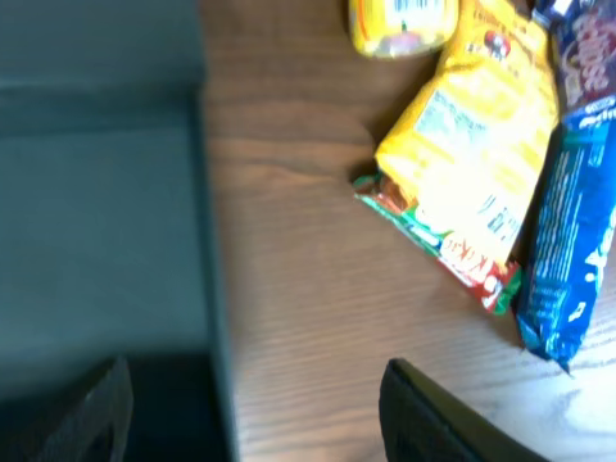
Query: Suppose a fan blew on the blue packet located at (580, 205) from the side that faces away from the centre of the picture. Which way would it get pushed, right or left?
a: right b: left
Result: b
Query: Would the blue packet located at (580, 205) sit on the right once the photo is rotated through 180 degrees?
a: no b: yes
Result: a
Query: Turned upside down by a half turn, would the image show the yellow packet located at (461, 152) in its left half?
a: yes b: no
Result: a
